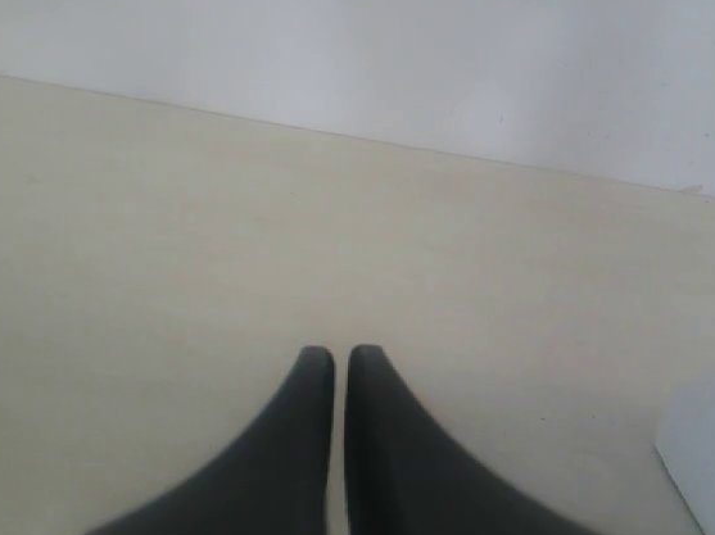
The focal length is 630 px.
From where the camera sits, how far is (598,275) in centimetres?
52.9

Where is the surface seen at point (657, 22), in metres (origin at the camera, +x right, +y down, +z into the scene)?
(0.281, -0.230, 0.594)

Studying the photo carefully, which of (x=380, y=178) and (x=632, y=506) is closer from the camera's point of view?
(x=632, y=506)

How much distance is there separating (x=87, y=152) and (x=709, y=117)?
1.979 feet

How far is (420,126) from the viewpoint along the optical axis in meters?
0.670

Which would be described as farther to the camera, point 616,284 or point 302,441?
point 616,284

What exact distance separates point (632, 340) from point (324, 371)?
0.413 m

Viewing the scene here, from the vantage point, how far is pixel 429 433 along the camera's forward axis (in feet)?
0.279

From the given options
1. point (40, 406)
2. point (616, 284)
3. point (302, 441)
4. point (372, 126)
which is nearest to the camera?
point (302, 441)

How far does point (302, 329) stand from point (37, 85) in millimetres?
457

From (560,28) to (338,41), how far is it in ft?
0.699

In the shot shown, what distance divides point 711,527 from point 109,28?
0.644 metres

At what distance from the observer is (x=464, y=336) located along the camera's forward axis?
17.08 inches

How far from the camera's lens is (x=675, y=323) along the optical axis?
1.603 feet

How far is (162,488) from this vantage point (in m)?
0.306

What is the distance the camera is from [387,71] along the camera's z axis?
637mm

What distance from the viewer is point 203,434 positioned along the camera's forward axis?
13.18 inches

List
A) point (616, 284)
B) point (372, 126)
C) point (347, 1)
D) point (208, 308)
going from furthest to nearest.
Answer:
point (372, 126)
point (347, 1)
point (616, 284)
point (208, 308)

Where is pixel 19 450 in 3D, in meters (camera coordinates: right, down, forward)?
(-0.163, 0.089, 0.310)

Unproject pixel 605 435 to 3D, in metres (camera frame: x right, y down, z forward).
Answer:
(0.146, 0.099, 0.381)

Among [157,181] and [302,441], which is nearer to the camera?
[302,441]

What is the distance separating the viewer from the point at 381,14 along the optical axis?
23.76 inches

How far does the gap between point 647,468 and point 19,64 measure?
0.681 m
